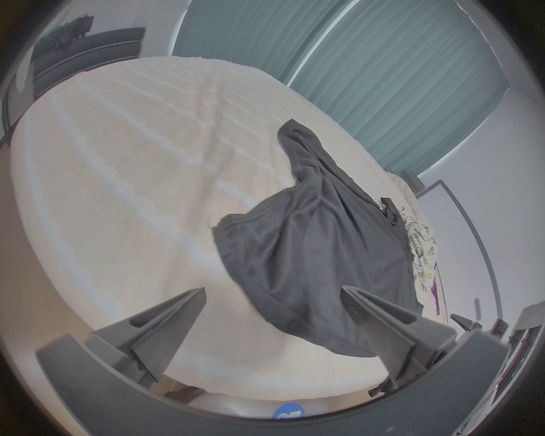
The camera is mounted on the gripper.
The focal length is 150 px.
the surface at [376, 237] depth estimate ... 29.4 cm
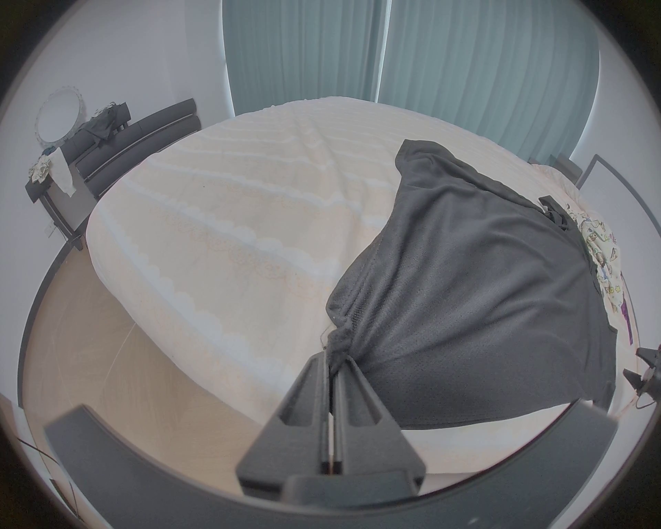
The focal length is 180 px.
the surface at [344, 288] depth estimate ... 12.0 cm
